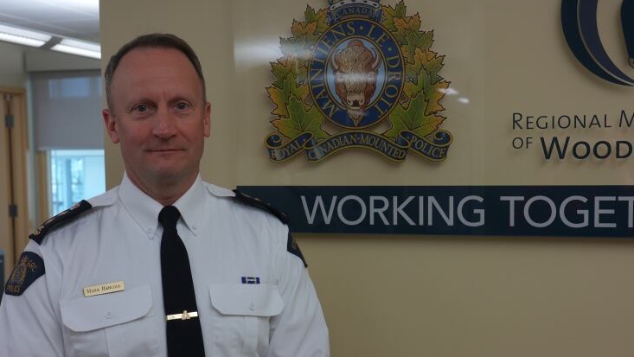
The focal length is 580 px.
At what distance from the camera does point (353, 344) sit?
189cm

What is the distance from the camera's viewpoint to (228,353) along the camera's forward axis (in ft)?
4.18

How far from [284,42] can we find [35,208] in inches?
206

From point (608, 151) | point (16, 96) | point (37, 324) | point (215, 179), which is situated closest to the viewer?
point (37, 324)

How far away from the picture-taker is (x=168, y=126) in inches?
48.9

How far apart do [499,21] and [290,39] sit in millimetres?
644

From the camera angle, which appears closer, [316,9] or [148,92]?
[148,92]

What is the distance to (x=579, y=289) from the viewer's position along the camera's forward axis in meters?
1.73

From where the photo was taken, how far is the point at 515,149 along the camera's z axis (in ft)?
5.70

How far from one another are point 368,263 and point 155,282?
2.59 ft

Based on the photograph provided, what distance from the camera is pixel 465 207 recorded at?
69.6 inches

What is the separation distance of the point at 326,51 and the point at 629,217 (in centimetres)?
101

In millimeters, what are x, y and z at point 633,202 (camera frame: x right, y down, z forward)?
(893, 68, 1660)

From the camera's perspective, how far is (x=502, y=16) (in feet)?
5.71

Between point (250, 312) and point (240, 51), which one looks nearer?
point (250, 312)

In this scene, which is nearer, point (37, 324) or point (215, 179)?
point (37, 324)

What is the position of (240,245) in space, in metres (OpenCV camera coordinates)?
(-0.18, 0.16, 1.40)

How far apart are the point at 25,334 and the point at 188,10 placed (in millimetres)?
1218

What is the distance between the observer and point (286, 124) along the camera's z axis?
1.88 metres

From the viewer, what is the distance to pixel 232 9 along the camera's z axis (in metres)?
1.95

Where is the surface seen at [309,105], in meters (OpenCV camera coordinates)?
(-0.02, -0.23, 1.86)

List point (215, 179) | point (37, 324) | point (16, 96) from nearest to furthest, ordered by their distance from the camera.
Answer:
point (37, 324)
point (215, 179)
point (16, 96)

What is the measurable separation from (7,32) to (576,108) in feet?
15.9
